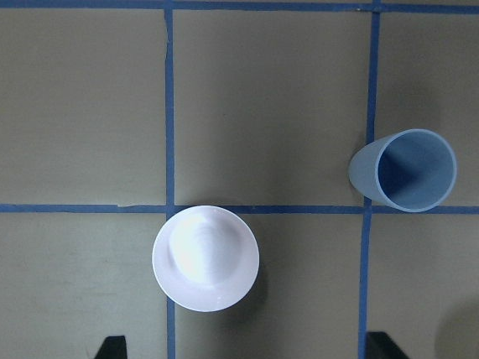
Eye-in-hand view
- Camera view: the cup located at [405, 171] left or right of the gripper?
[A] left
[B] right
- [B]
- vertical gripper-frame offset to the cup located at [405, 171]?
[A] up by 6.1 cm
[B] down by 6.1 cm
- [A]
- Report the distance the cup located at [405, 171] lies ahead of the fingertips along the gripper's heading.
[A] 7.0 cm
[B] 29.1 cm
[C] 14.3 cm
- [B]
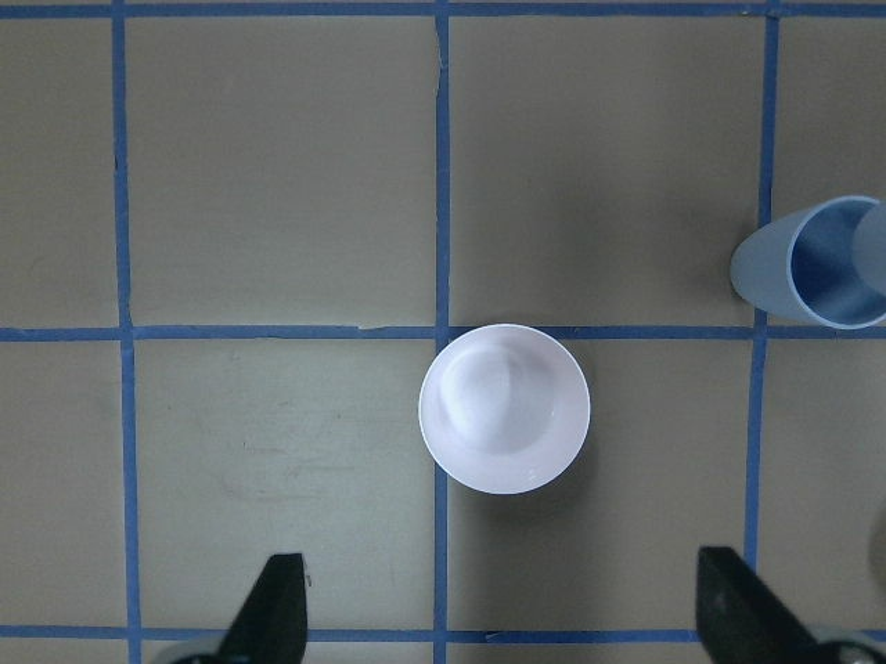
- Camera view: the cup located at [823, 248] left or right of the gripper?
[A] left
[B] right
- [B]
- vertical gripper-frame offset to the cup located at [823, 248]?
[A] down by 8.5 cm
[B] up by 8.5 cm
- [B]
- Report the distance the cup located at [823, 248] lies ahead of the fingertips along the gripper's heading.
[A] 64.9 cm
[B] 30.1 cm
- [B]
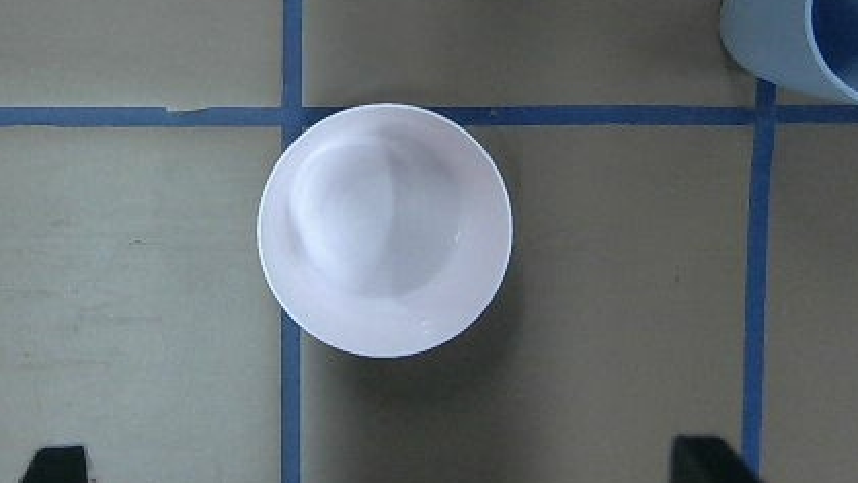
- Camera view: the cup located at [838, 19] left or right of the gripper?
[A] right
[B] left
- [A]
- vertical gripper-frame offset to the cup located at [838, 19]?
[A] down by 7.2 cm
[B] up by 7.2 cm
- [B]
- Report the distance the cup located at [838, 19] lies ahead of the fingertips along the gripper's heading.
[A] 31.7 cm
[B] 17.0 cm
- [A]
